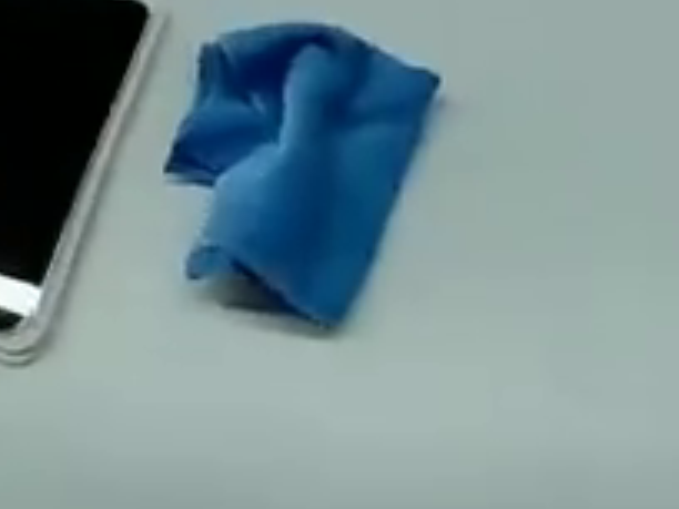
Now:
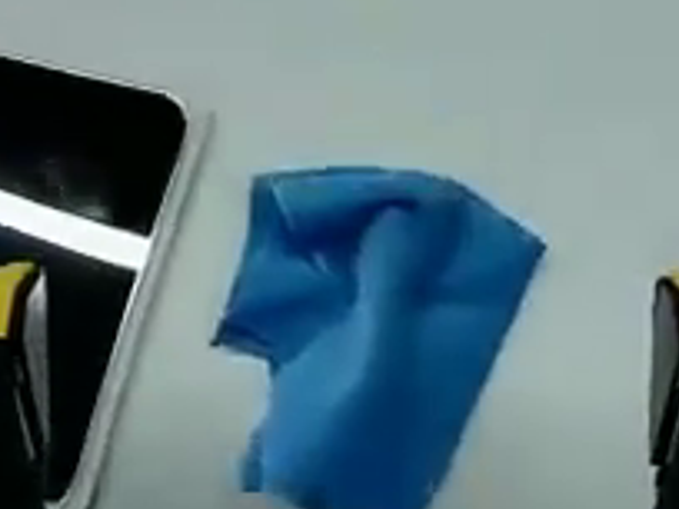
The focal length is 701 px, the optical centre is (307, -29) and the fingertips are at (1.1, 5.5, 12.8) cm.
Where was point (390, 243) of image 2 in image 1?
[311, 71]
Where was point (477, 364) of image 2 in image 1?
[390, 173]
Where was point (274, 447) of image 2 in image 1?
[217, 240]
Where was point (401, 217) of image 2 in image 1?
[319, 53]
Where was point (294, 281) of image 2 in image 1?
[233, 116]
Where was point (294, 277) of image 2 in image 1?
[234, 114]
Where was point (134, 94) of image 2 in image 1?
[108, 0]
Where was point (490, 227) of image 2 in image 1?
[395, 69]
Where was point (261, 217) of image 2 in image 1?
[207, 73]
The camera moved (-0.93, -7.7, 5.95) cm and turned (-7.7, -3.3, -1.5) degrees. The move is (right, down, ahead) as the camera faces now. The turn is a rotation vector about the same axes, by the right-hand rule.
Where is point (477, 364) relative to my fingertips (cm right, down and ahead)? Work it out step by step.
Same point in image 1: (390, 173)
Lens distortion: too large to triangulate
Estimated depth ≈ 18.2 cm
Right of the camera ≈ 5.1 cm
Down from the camera ≈ 11.8 cm
Offset = (right, down, depth) − fingertips = (5.1, 11.8, 18.2) − (1.1, 5.5, 12.8) = (4.0, 6.3, 5.4) cm
If I closed now, would that point be between the fingertips? no
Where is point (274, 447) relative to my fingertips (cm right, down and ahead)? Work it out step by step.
Same point in image 1: (217, 240)
Lens distortion: too large to triangulate
Estimated depth ≈ 15.7 cm
Right of the camera ≈ -0.9 cm
Down from the camera ≈ 12.8 cm
Offset = (right, down, depth) − fingertips = (-0.9, 12.8, 15.7) − (1.1, 5.5, 12.8) = (-2.0, 7.3, 2.9) cm
If I closed now, would that point be between the fingertips? no
